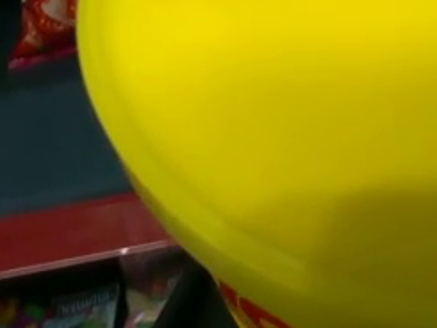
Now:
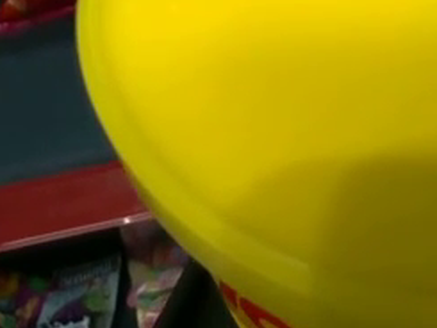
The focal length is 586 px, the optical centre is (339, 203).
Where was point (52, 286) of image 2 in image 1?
[50, 313]
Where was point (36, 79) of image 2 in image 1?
[50, 112]
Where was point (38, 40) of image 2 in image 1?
[53, 75]
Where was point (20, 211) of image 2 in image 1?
[32, 238]
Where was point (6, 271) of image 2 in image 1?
[4, 298]
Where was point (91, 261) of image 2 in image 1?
[90, 289]
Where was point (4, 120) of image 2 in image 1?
[18, 151]
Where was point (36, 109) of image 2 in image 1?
[50, 141]
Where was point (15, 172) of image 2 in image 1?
[28, 201]
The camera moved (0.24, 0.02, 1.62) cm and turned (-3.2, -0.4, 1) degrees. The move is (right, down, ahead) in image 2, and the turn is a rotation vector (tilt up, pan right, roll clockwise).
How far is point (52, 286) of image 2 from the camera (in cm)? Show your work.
Match in image 1: (50, 313)
Lens distortion: small
Corrected for the turn = (50, 313) rotated by (3.2, 0.4, -1) degrees = (59, 284)
Disparity in x = 59 - 52 = 7 px, too small to triangulate
Depth ≈ 78.6 cm
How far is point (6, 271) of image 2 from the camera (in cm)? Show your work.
Match in image 1: (4, 298)
Lens distortion: small
Corrected for the turn = (4, 298) rotated by (3.2, 0.4, -1) degrees = (13, 270)
Disparity in x = 13 - 6 = 7 px, too small to triangulate
Depth ≈ 80.3 cm
